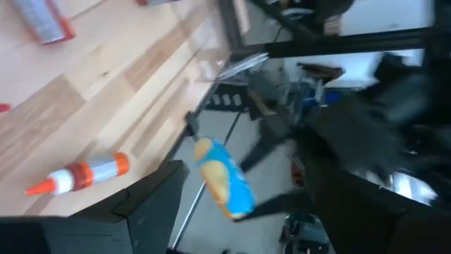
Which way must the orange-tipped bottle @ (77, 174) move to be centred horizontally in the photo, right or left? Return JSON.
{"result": "right"}
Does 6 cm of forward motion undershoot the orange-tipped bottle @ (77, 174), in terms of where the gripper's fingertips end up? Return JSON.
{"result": true}
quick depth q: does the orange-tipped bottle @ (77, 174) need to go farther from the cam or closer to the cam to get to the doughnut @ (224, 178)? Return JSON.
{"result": "closer"}
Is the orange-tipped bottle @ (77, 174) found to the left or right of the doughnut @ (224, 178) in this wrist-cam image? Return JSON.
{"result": "left"}
